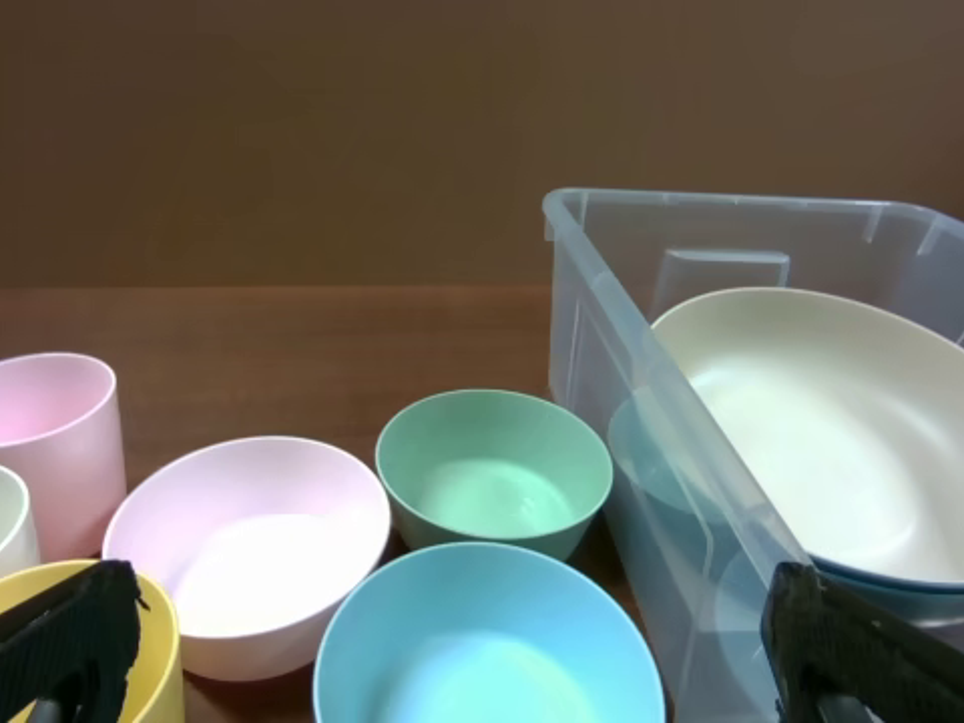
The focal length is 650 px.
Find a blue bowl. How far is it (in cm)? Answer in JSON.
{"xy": [478, 635], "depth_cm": 27.8}
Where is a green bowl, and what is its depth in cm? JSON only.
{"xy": [497, 472], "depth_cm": 38.2}
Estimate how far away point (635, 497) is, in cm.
30.2
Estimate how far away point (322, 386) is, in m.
0.46
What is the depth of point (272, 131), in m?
0.54
